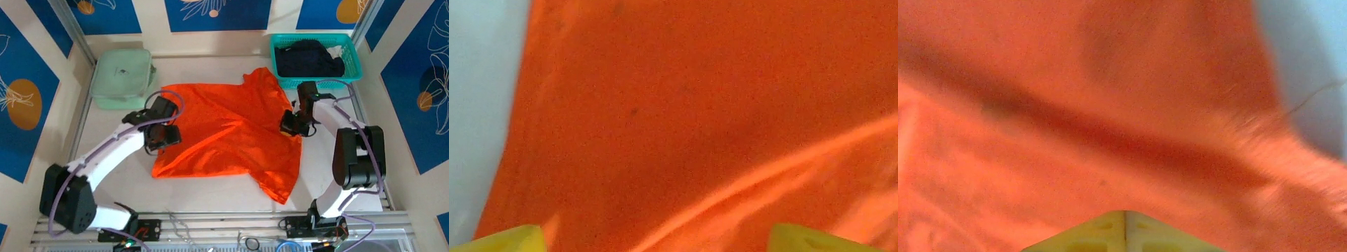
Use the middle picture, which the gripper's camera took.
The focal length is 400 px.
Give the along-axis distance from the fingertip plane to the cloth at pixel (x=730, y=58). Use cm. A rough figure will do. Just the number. 11
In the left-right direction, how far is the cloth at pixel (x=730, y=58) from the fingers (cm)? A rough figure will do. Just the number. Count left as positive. -4
